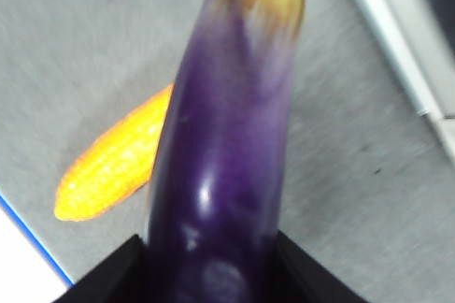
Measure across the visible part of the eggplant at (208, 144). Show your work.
True size ~ 3.1 cm
Opposite edges: (159, 141), (285, 150)
Size in pixels = sqrt((285 - 159)**2 + (150 - 141)**2) = 126 px
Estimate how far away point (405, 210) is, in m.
0.380
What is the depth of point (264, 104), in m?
0.097
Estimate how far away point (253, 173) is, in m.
0.095
